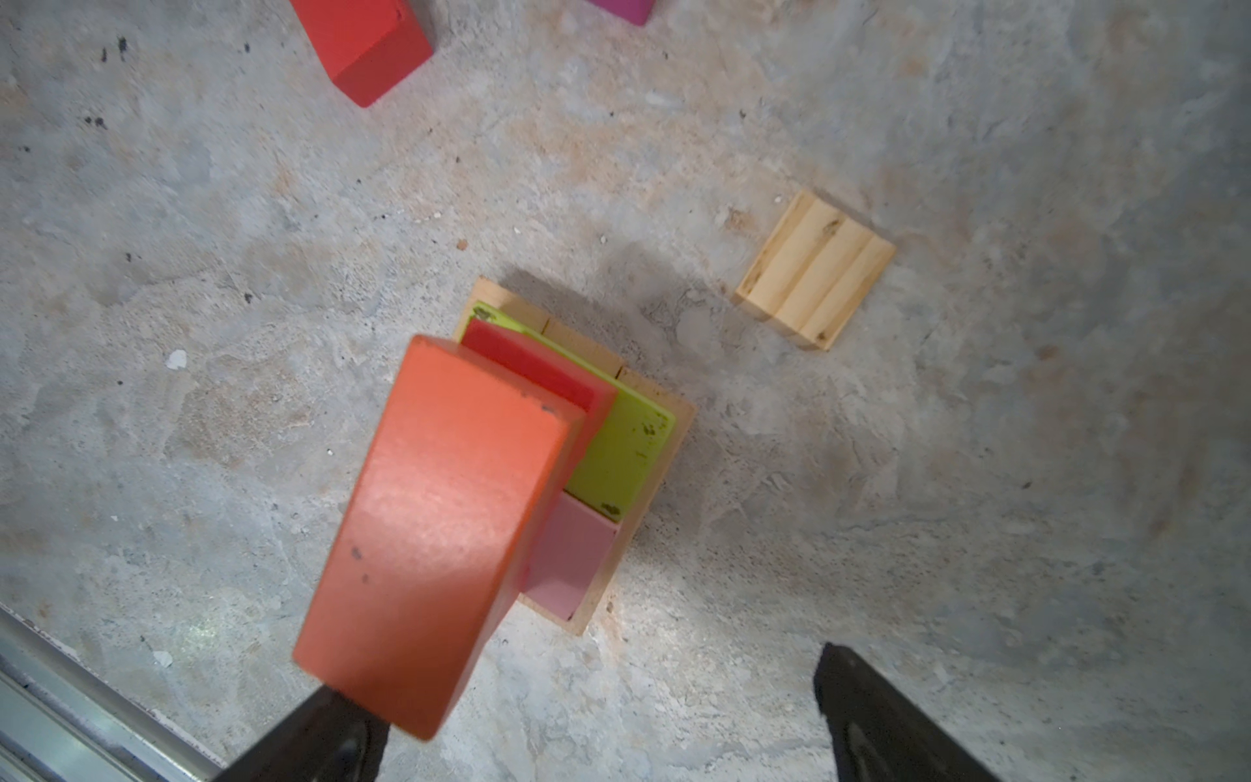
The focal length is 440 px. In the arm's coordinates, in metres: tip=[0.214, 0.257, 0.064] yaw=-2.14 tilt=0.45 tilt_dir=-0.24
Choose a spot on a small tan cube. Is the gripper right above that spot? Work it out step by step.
Small tan cube: pixel (823, 259)
Going straight down, the gripper lands at: (622, 577)
Error right in the picture ≈ 0.055 m
Error up in the picture ≈ 0.090 m
Picture right, in the arm's axes = (cos(yaw), sin(yaw)) = (cos(-2.14), sin(-2.14)) = (-0.539, -0.842)
Picture up, in the arm's axes = (-sin(yaw), cos(yaw)) = (0.842, -0.539)
Move = error right · picture right + error up · picture up = 0.055 · (-0.539, -0.842) + 0.090 · (0.842, -0.539) = (0.046, -0.095) m
Target = tip + move = (0.214, 0.257) + (0.046, -0.095) = (0.260, 0.162) m
Distance to move = √(0.046² + (-0.095)²) = 0.106 m
Lined up (within 0.02 m)? 0.106 ≥ 0.02, so no
